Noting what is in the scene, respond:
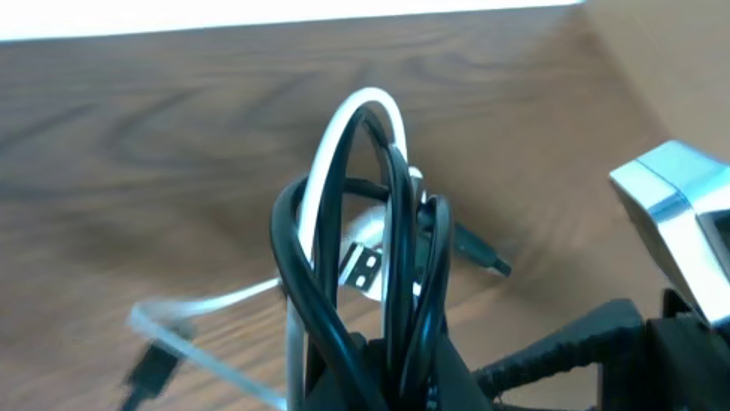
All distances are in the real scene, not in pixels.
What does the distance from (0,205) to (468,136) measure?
427mm

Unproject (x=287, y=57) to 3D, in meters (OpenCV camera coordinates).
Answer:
(-0.075, -0.147, 0.483)

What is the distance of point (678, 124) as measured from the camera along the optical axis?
75.4cm

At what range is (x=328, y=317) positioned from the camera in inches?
2.97

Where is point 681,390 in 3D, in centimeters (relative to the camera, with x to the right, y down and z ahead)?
(9.4, 5.5, 13.8)

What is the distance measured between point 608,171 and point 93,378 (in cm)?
62.8

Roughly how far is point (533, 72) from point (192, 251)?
529mm

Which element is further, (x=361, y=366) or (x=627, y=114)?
(x=627, y=114)

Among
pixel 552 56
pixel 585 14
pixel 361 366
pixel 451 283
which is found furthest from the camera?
pixel 585 14

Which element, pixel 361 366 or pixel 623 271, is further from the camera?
pixel 623 271

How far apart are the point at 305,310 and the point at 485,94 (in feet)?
1.873

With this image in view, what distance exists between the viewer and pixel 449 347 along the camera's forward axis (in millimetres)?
85

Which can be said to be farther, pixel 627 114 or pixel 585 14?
pixel 585 14

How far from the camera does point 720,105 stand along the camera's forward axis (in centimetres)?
69.6

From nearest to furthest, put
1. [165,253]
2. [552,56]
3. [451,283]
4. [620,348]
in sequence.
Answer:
[620,348]
[165,253]
[451,283]
[552,56]

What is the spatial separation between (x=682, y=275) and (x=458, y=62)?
20.78 inches

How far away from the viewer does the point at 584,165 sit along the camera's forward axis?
63.1 cm

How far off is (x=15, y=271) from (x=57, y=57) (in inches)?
6.67

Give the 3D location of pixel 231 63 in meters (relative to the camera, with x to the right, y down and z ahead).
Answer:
(-0.122, -0.131, 0.450)

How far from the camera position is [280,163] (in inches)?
16.83

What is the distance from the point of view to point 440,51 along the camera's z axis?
598mm

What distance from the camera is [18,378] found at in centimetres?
29.2

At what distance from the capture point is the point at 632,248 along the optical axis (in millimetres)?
601
